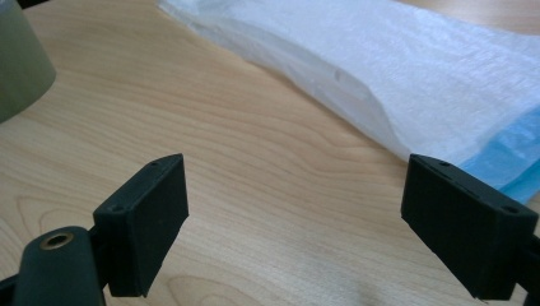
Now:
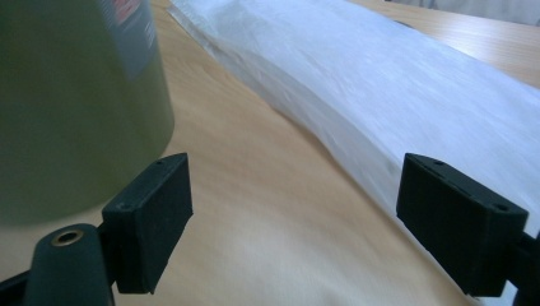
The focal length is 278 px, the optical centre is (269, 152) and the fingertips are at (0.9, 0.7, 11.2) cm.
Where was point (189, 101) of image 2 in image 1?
[173, 62]
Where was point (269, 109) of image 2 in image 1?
[242, 60]
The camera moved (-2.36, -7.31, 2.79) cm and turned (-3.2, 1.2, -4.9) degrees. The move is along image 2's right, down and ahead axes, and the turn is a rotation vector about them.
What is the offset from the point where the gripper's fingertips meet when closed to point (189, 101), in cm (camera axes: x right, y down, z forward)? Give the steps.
Same point in image 1: (173, 62)
Lens distortion: small
With the camera's turn undone = (173, 62) rotated by (3.2, -1.2, 4.9) degrees = (173, 35)
Shift in y = 35 − 101 = -66 px
Pixels from centre = 35 − 152 = -117 px
Depth = (focal length × move down − pixels from centre × move ahead) / shift = (278 × (-7.31) − (-117) × 2.79) / (-66) = (-2032.18 − (-326.43)) / (-66) = -1705.75 / (-66) = 25.8 cm
Right of the camera = (x − centre x) × depth / focal length = (189 − 269) × 25.8 / 278 = -7.4 cm
Down from the camera = (y − centre y) × depth / focal length = (101 − 152) × 25.8 / 278 = -4.7 cm
Offset = (right, down, depth) − fingertips = (-7.4, -4.7, 25.8) − (0.9, 0.7, 11.2) = (-8.3, -5.4, 14.6) cm
Between the fingers? no
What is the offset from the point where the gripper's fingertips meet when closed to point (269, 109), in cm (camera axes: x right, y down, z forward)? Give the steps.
Same point in image 1: (242, 60)
Lens distortion: small
With the camera's turn undone = (242, 60) rotated by (3.2, -1.2, 4.9) degrees = (244, 40)
Shift in y = 40 − 109 = -69 px
Pixels from centre = 40 − 152 = -112 px
Depth = (focal length × move down − pixels from centre × move ahead) / shift = (278 × (-7.31) − (-112) × 2.79) / (-69) = (-2032.18 − (-312.48)) / (-69) = -1719.7 / (-69) = 24.9 cm
Right of the camera = (x − centre x) × depth / focal length = (269 − 269) × 24.9 / 278 = 0.0 cm
Down from the camera = (y − centre y) × depth / focal length = (109 − 152) × 24.9 / 278 = -3.9 cm
Offset = (right, down, depth) − fingertips = (0.0, -3.9, 24.9) − (0.9, 0.7, 11.2) = (-0.9, -4.6, 13.7) cm
Between the fingers? no
